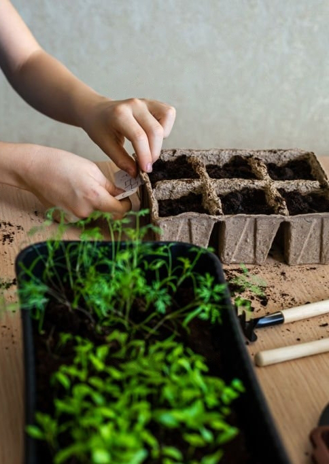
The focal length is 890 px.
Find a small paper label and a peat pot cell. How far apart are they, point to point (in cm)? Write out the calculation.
Small paper label: pixel (126, 183), depth ≈ 75.6 cm
Peat pot cell: pixel (246, 202), depth ≈ 72.8 cm
Gap across the image ≈ 10.0 cm
Depth gap = 75.6 − 72.8 = 2.8 cm
Distance = √(gap across the image² + depth gap²) = √(10.0² + 2.8²) = 10.4 cm
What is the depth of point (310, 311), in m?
0.659
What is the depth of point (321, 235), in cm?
70.5
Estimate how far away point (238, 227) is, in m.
0.696
